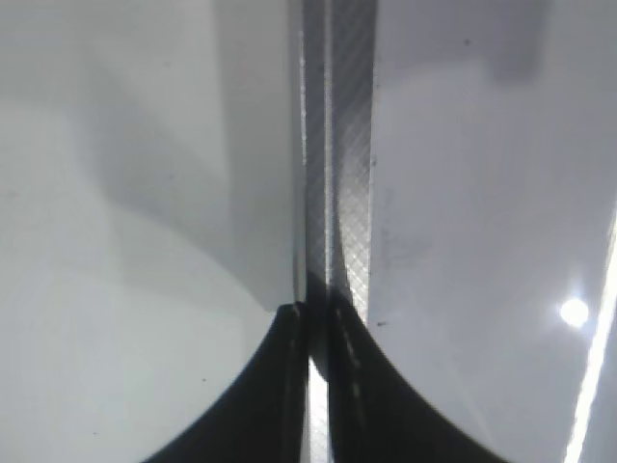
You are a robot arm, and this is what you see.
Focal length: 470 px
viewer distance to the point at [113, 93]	10 centimeters
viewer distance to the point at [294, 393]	8 centimeters
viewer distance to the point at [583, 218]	13 centimeters
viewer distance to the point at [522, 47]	11 centimeters
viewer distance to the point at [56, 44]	10 centimeters
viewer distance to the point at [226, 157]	11 centimeters
